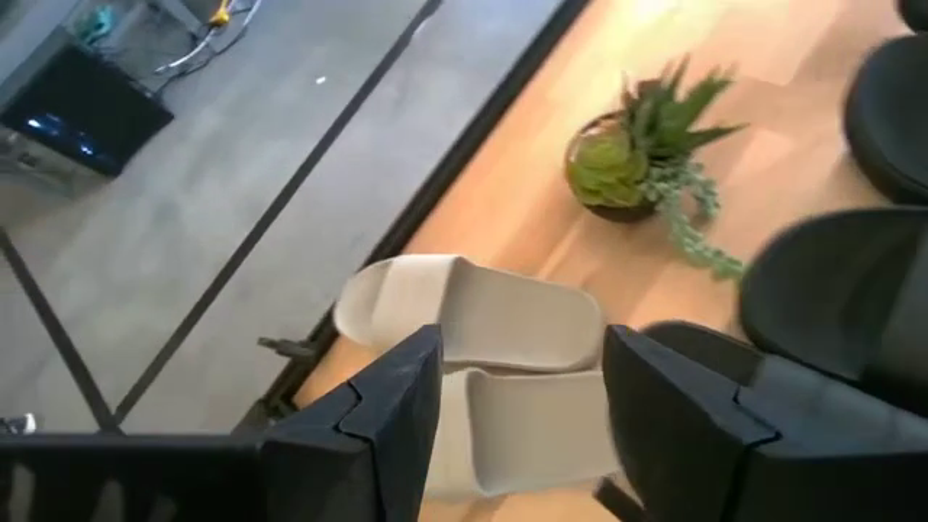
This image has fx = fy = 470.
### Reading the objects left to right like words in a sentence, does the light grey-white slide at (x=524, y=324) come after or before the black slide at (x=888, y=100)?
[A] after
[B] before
[B] before

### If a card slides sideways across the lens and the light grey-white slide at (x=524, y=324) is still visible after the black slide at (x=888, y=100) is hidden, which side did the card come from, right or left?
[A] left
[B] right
[B] right

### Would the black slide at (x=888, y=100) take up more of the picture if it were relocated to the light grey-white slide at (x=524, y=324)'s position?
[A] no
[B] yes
[A] no

